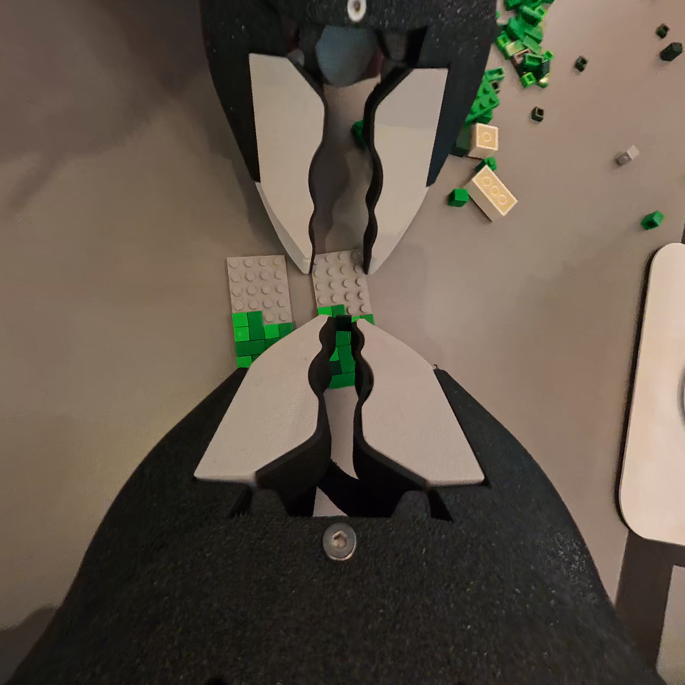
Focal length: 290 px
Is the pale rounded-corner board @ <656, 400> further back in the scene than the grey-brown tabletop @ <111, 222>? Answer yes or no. Yes
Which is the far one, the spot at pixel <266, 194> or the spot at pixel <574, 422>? The spot at pixel <574, 422>
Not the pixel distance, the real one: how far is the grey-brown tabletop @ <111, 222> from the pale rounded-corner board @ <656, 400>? ~381 millimetres
